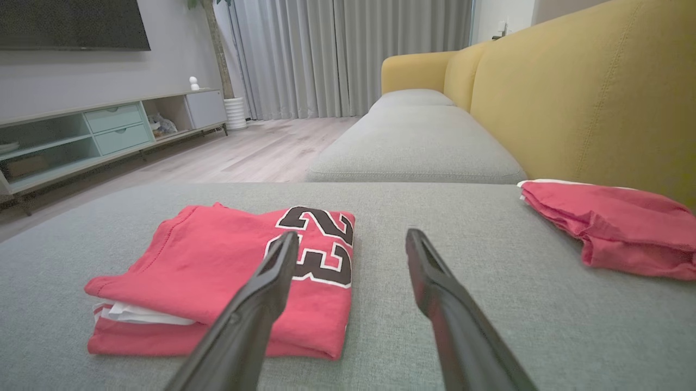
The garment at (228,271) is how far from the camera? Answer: 229 mm
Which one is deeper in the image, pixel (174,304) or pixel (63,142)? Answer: pixel (63,142)
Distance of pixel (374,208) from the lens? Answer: 360 mm
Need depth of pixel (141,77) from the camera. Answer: 2321 mm
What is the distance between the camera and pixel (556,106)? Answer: 574 mm
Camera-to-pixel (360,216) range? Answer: 342 mm
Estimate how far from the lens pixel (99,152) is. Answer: 1766 mm
